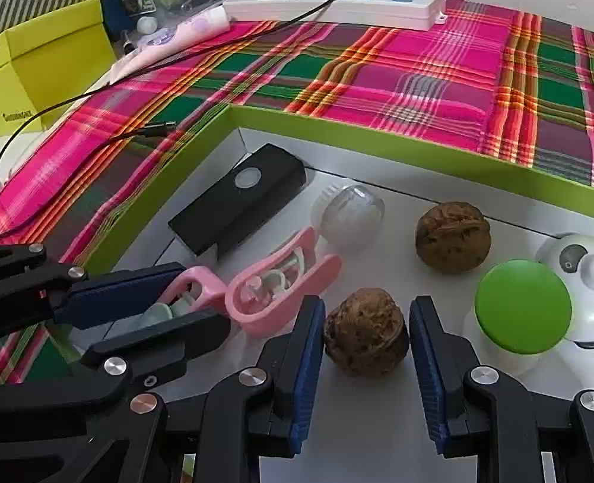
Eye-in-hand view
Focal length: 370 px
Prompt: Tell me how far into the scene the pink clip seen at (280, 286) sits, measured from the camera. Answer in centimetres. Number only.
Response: 13.8

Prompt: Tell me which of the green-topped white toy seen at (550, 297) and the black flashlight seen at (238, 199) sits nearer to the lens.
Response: green-topped white toy

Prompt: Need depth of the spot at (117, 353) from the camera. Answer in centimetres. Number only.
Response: 10.1

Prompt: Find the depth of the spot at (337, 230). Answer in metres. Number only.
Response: 0.145

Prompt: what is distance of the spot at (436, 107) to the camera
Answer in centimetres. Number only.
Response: 20.4

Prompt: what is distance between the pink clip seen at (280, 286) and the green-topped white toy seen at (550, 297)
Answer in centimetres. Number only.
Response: 9.5

